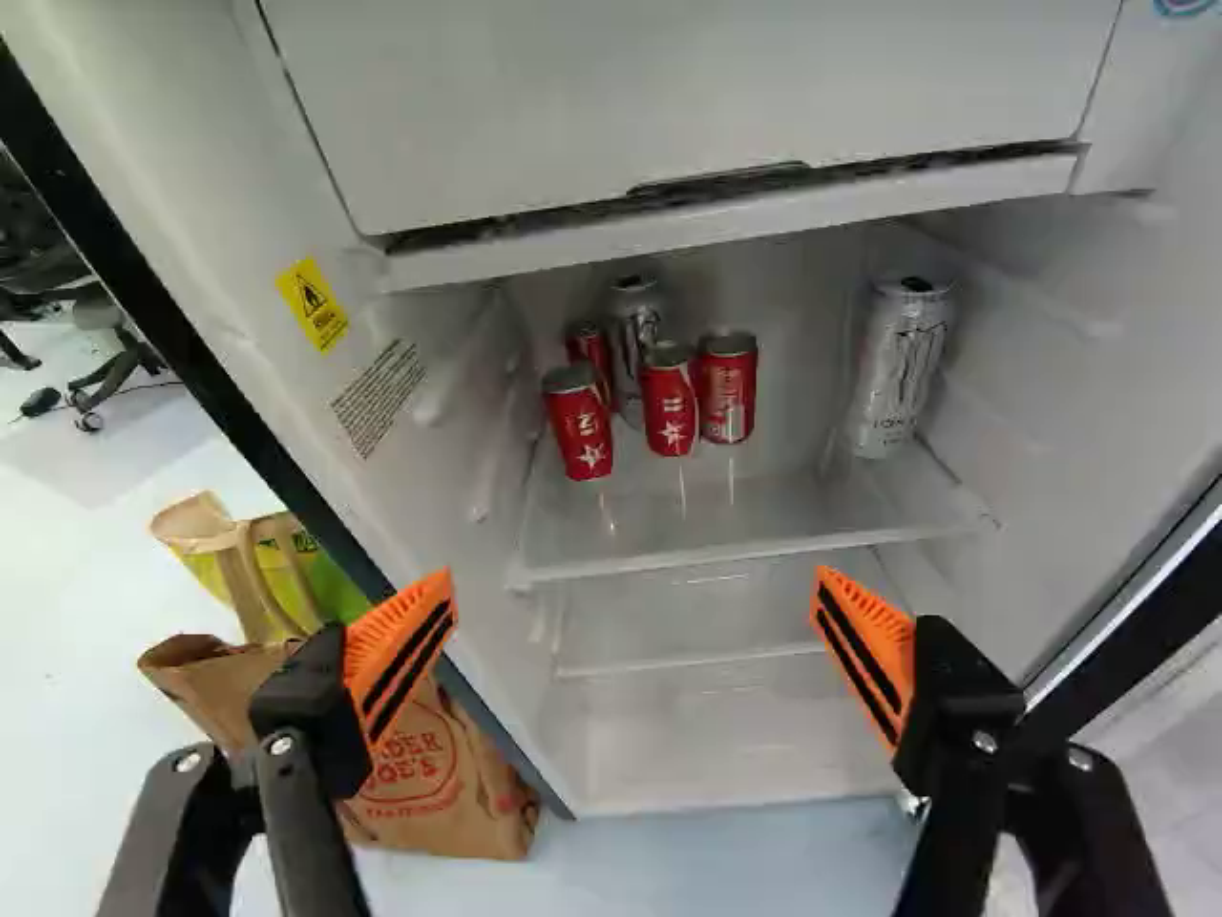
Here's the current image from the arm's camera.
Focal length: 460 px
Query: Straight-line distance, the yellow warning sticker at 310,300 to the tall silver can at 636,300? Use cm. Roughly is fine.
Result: Straight line: 29 cm.
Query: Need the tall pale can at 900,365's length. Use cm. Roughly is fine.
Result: That's around 15 cm.
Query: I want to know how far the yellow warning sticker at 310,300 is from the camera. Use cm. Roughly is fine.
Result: The depth is 19 cm.
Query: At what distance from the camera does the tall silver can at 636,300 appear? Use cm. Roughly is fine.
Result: It's roughly 42 cm from the lens.
